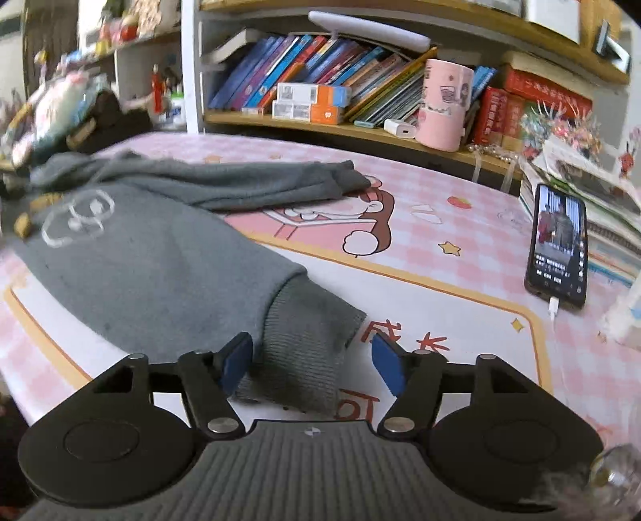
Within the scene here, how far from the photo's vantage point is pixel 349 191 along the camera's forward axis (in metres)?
0.379

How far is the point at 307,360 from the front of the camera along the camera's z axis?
0.420 feet

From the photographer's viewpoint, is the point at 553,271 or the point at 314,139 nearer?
the point at 553,271

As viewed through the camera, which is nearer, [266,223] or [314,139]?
[266,223]

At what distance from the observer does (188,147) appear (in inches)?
21.26

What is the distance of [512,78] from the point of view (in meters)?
0.395

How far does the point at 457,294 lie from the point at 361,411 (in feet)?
0.452

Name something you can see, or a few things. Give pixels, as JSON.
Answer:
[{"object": "grey sweatshirt", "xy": [160, 256]}]

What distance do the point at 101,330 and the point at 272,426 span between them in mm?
174

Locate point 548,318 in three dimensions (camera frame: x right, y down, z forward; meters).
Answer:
(0.220, 0.048, 0.208)

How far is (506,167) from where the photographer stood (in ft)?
1.448

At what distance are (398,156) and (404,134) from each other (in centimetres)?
5.2

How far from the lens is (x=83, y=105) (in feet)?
1.677

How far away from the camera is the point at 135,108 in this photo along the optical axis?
2.232 ft

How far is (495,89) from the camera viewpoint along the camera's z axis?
415mm

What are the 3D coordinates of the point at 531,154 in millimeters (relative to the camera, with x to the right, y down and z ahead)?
(430, -217, 432)

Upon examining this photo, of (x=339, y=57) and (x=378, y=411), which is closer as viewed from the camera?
(x=378, y=411)

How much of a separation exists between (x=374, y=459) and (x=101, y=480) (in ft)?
0.168
